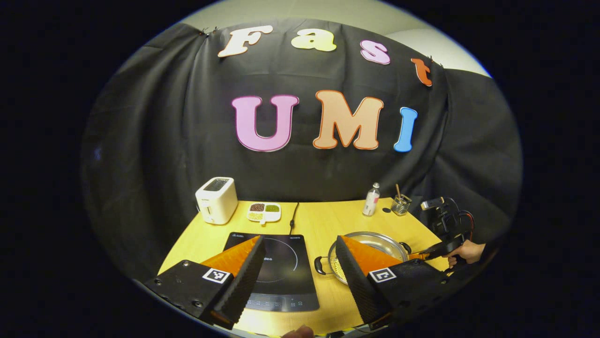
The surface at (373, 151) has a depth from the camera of 685 mm.
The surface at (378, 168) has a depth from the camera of 731 mm.
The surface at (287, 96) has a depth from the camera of 554 mm.
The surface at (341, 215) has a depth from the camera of 666 mm.
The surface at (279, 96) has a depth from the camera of 551 mm.
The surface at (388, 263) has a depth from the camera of 77 mm.
